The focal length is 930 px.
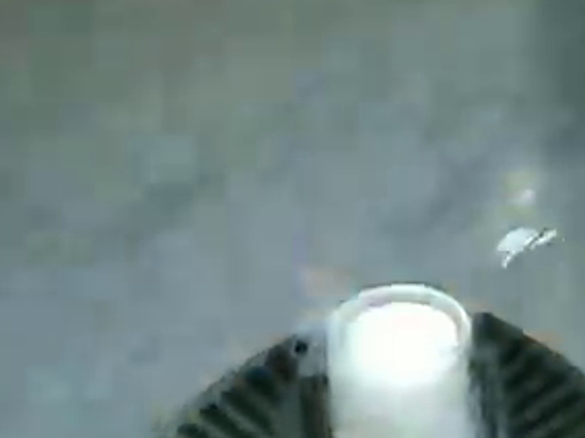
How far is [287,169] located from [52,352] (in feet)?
0.34

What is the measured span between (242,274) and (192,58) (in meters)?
0.08

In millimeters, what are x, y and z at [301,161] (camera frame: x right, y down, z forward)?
(3, -20, 324)

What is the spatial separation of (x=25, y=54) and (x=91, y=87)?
1.23 inches

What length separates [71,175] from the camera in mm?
348

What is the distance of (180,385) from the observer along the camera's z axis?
32.4 cm

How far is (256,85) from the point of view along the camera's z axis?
33.3cm

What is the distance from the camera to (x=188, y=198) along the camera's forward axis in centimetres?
33.4

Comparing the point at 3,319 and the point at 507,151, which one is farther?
the point at 3,319

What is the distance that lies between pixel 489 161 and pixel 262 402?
0.674 feet

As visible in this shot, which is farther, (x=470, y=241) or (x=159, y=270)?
(x=159, y=270)

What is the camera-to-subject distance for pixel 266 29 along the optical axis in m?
0.34

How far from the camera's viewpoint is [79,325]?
0.34 meters

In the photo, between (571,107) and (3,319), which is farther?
(3,319)

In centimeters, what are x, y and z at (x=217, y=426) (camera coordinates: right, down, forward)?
(-0.9, 2.4, 11.1)

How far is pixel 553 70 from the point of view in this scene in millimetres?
303

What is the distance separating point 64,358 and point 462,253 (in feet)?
0.47

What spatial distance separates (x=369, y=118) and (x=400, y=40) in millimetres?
30

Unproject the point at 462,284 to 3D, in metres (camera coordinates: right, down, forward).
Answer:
(0.056, 0.022, 0.301)

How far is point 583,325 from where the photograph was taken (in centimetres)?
28.8

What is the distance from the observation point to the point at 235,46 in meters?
0.34
